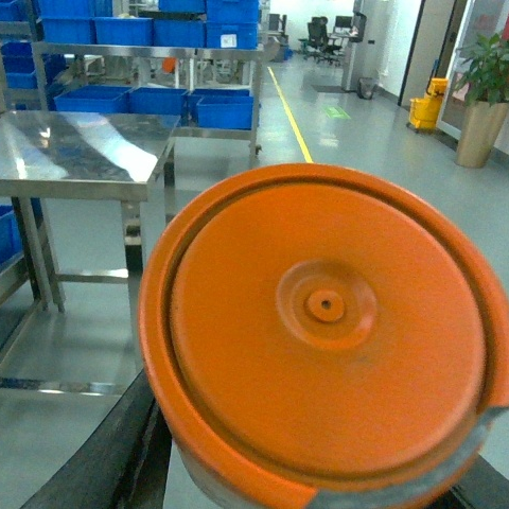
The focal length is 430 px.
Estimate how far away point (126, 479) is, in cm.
6.6
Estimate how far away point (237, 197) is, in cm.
6.7
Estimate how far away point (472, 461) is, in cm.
6.5
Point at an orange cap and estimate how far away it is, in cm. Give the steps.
Position in the image: (347, 299)
Opposite edges: (146, 367), (500, 289)
Size in the image = sqrt((500 - 146)**2 + (367 - 289)**2) = 362 px
True size ~ 5.5 cm
Depth = focal length * true size / size in the image = 430 * 5.5 / 362 = 6.5 cm
